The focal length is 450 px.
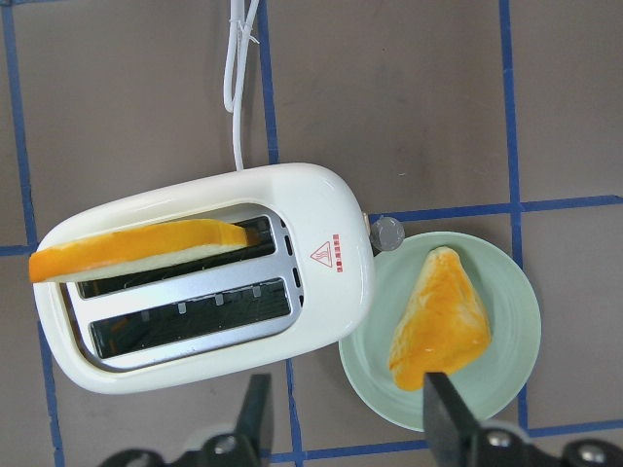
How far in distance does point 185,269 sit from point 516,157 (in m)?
0.342

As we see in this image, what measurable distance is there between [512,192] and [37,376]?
52.1cm

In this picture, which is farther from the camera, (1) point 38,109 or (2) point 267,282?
(1) point 38,109

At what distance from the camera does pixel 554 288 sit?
0.466 metres

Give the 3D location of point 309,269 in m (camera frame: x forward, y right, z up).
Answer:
(0.293, -0.005, -0.025)

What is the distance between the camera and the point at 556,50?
0.447m

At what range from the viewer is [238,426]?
0.118 meters

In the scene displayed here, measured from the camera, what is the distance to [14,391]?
46.1 cm

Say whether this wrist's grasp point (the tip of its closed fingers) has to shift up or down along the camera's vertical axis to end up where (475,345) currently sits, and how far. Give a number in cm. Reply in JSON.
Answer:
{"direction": "down", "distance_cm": 4.7}

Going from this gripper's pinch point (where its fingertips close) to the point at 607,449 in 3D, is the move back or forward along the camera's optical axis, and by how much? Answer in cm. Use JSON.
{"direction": "back", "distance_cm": 5.7}

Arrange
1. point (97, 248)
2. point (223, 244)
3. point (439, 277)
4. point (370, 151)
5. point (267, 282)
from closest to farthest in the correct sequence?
point (97, 248) → point (223, 244) → point (267, 282) → point (439, 277) → point (370, 151)

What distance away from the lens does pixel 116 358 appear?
29.6 centimetres

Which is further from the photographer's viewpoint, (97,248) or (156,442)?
(156,442)

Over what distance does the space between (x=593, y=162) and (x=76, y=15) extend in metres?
0.531

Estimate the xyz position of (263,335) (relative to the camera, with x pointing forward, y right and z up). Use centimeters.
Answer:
(29.8, -3.6, -6.9)

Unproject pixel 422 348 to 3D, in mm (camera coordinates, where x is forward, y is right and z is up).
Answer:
(417, 98, -110)

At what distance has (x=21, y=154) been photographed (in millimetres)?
438

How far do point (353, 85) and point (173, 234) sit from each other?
292 mm

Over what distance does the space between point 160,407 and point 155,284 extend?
234mm

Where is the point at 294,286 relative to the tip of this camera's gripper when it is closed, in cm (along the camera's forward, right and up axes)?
(13.7, -2.6, 2.3)

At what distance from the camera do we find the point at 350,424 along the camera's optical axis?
47.1 cm

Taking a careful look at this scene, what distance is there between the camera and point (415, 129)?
0.449 meters

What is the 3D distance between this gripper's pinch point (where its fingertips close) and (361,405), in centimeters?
33.5

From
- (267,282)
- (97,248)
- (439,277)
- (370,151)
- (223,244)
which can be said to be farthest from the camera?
(370,151)

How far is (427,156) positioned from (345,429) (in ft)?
0.971

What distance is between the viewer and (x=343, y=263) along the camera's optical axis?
292 mm
